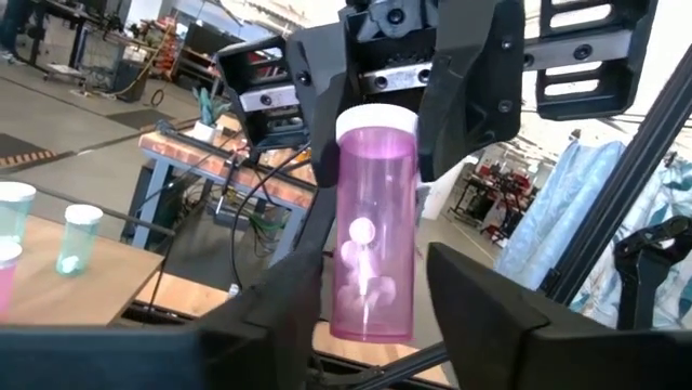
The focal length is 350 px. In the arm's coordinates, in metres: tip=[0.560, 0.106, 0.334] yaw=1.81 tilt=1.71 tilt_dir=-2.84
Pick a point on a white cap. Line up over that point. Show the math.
White cap: at (376, 118)
Where the gripper would land: (380, 258)
Error right in the picture ≈ -0.016 m
Error up in the picture ≈ 0.017 m
Picture right, in the arm's axes = (cos(yaw), sin(yaw)) = (cos(1.81), sin(1.81)) = (-0.237, 0.972)
Picture up, in the arm's axes = (-sin(yaw), cos(yaw)) = (-0.972, -0.237)
Move = error right * picture right + error up * picture up = -0.016 * (-0.237, 0.972) + 0.017 * (-0.972, -0.237) = (-0.013, -0.020) m
Goal = tip + move = (0.560, 0.106) + (-0.013, -0.020) = (0.547, 0.086) m
Length of the move = sqrt((-0.013)^2 + (-0.020)^2) = 0.024 m
Lined up before moving (within 0.02 m)? 0.024 >= 0.02, so no
